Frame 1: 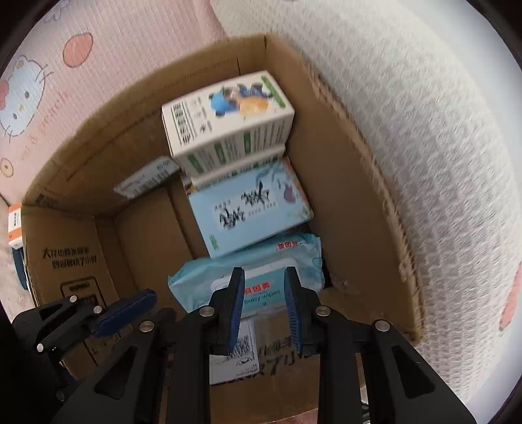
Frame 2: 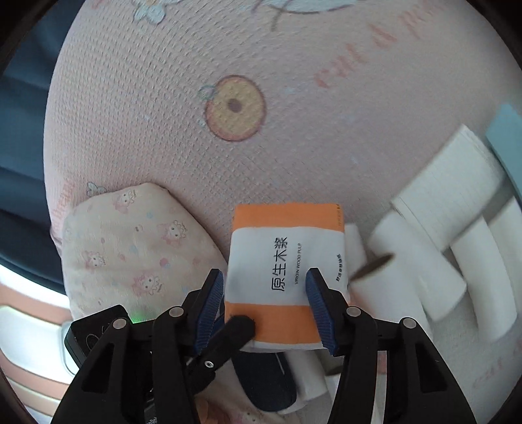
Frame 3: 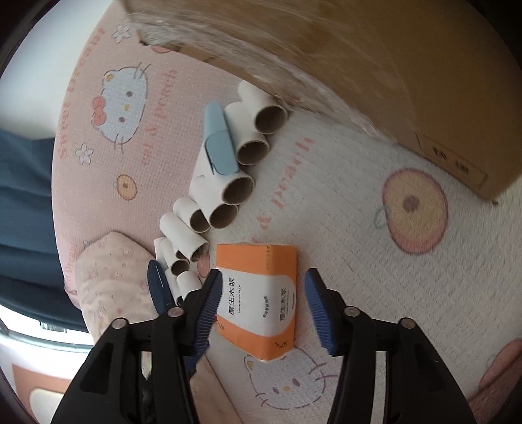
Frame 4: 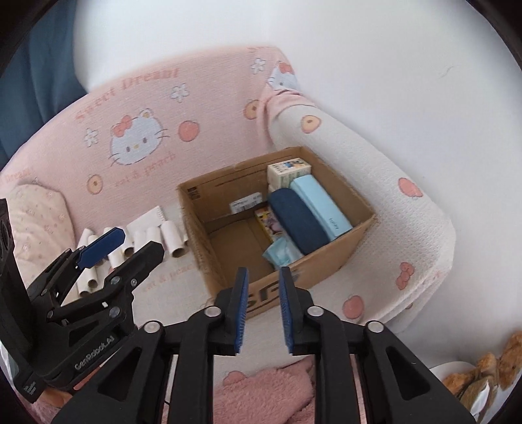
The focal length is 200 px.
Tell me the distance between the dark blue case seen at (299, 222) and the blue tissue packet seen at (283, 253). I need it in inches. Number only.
3.7
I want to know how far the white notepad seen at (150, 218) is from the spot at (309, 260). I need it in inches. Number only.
20.2
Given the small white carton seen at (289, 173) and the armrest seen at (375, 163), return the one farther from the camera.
small white carton
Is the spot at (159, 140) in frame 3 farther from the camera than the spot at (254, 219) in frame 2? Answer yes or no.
Yes
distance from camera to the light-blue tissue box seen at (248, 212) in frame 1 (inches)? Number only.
7.2
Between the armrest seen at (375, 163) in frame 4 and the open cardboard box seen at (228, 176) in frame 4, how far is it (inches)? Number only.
13.0
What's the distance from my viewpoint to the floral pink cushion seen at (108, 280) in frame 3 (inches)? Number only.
14.4
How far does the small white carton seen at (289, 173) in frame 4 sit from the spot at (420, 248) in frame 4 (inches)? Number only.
12.2
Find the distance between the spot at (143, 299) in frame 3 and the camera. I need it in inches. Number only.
13.8
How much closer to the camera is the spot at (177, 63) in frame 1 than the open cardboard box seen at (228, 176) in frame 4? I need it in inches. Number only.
14.0
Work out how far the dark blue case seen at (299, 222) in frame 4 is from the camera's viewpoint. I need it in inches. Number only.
15.1
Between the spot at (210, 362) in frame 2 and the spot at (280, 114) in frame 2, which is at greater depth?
spot at (280, 114) in frame 2
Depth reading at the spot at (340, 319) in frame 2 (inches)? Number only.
2.8
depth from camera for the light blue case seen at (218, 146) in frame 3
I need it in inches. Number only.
8.3
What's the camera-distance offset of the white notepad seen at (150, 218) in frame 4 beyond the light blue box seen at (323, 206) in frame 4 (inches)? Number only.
7.0
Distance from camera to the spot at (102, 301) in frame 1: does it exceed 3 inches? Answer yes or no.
Yes
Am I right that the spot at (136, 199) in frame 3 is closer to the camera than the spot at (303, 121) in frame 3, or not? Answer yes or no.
No
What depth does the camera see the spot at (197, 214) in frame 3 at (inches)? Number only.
11.5
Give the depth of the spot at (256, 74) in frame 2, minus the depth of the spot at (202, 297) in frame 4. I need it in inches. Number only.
-13.6
